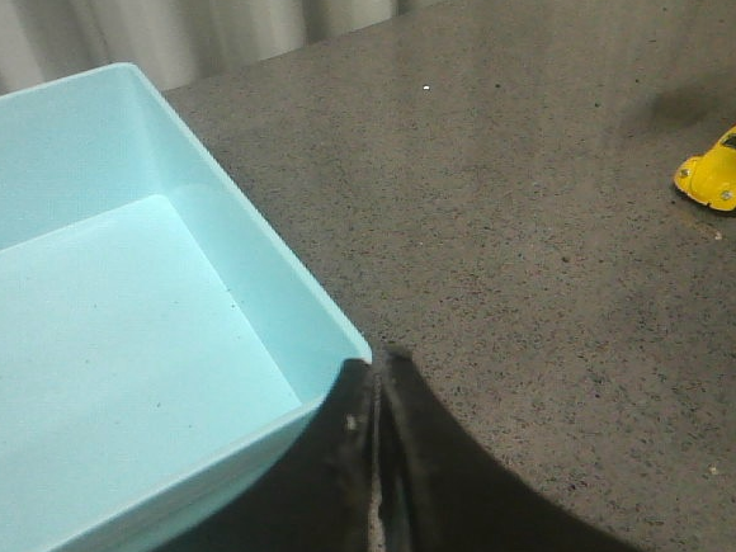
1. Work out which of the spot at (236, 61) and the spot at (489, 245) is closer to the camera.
spot at (489, 245)
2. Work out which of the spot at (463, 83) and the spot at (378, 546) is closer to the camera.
spot at (378, 546)
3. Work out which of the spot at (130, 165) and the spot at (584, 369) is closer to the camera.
spot at (584, 369)
